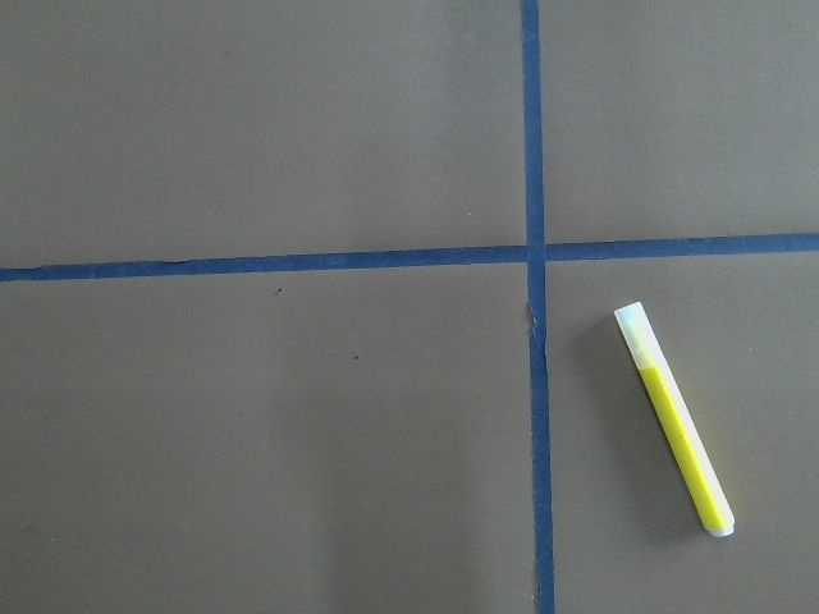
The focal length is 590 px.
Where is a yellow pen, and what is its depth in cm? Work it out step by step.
Position in the image: (714, 512)
Opposite edges: (628, 306), (724, 535)
Size in pixels = sqrt((724 - 628)^2 + (535 - 306)^2) = 248 px
True size ≈ 13.1 cm
Depth = focal length * true size / size in pixels = 590 * 13.1 / 248 = 31.2 cm
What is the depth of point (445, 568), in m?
0.347
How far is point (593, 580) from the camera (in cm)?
33.4
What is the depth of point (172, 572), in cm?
37.2
